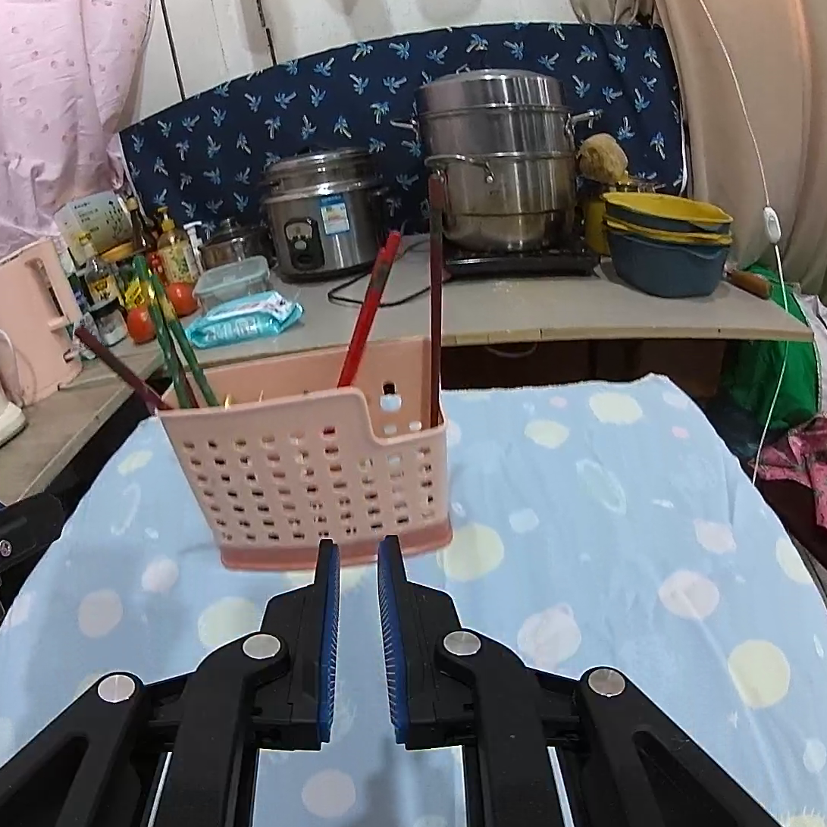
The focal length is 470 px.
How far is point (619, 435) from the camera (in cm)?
40.8
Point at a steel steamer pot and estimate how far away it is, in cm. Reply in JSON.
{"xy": [493, 129], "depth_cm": 60.9}
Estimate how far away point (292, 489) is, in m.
0.308
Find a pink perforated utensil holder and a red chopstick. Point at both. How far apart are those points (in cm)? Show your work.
Pink perforated utensil holder: at (304, 460), depth ≈ 29.6 cm
Red chopstick: at (388, 252), depth ≈ 27.9 cm
Gap in the image plane ≈ 14.1 cm
Depth gap = 29.6 - 27.9 = 1.7 cm
Straight-line distance = sqrt(gap in the image plane^2 + depth gap^2) = sqrt(14.1^2 + 1.7^2) = 14.2 cm
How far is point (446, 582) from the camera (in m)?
0.315
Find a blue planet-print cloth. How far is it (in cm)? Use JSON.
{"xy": [611, 536], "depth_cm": 31.5}
